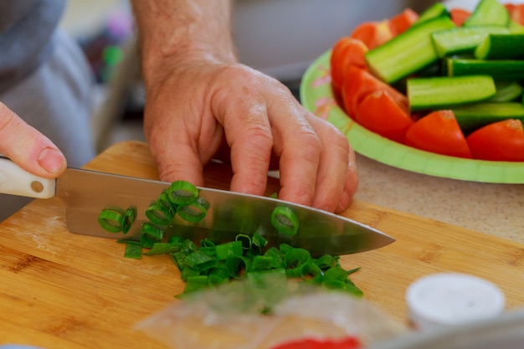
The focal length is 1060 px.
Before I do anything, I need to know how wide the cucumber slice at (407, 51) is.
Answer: Somewhere near 31 mm.
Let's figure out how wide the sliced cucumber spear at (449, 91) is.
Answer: 23 mm
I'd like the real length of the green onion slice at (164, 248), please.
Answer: It's about 24 mm long.
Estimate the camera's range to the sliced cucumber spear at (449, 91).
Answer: It's 778 mm away.
